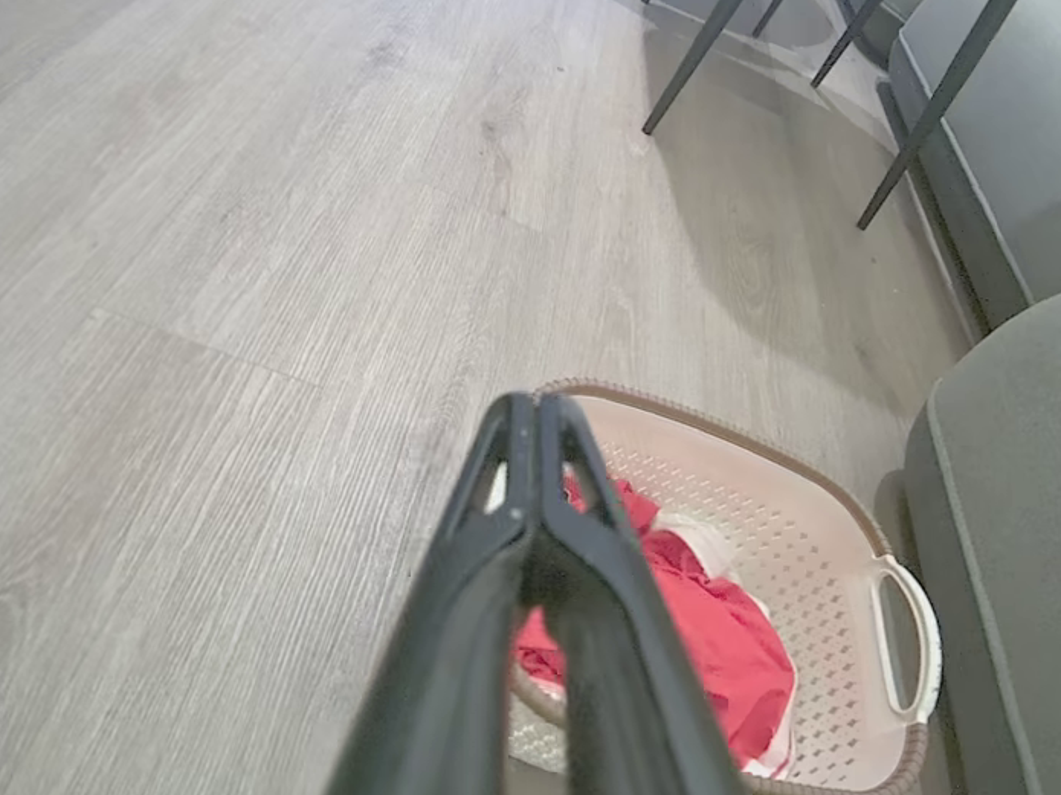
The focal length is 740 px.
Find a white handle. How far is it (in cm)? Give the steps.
Pixel: (913, 708)
Edge pixels: (896, 560), (919, 722)
Size in the image = √((919 - 896)² + (722 - 560)²) = 164 px
Physical size ≈ 10.1 cm
Depth = focal length · physical size / size in the image = 740 · 10.1 / 164 = 45.6 cm
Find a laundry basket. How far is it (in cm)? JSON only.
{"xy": [819, 568], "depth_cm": 55.3}
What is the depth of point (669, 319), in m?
0.846
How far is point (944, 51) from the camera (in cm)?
143.4
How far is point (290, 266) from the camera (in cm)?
68.7
